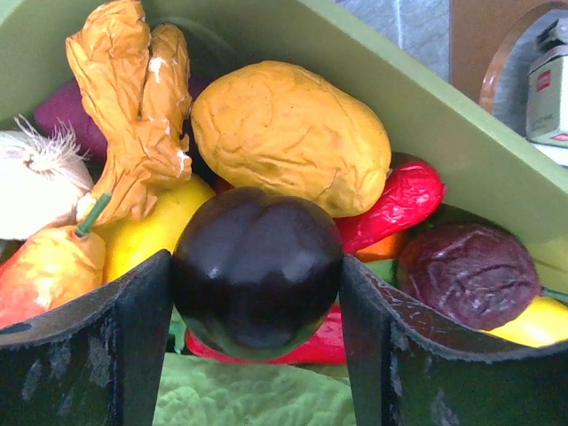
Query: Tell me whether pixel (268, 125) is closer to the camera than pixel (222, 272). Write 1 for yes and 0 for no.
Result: 0
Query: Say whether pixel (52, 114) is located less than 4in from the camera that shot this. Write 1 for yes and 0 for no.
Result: 0
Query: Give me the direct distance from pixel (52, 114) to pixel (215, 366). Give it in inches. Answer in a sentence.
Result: My estimate is 5.1in.
